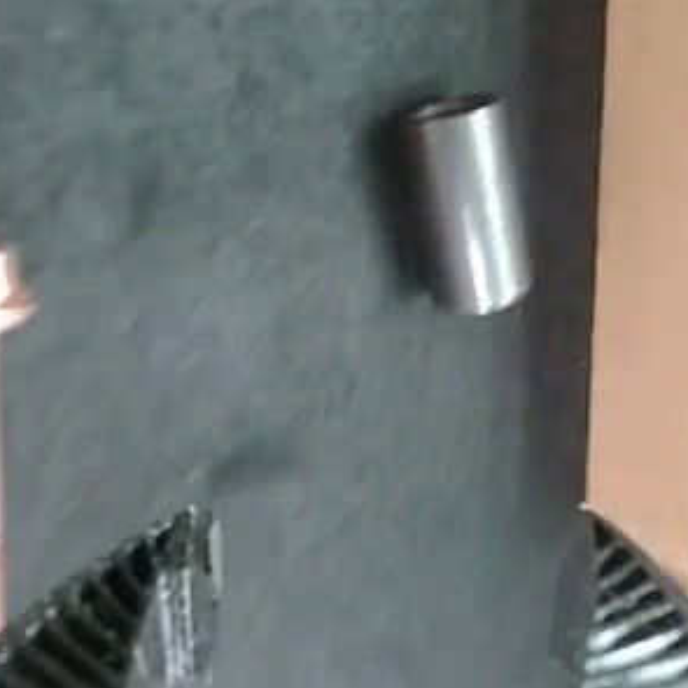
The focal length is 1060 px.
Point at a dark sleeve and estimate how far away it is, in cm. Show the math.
Pixel: (465, 206)
Edges: (420, 215), (518, 198)
Apparent span = √((518 − 420)² + (215 − 198)²) = 99 px
True span ≈ 2.0 cm
Depth = focal length × true span ÷ apparent span = 1060 × 2.0 ÷ 99 = 21.4 cm
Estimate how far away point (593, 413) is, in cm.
26.2
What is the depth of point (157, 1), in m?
0.184
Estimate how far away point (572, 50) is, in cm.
23.1
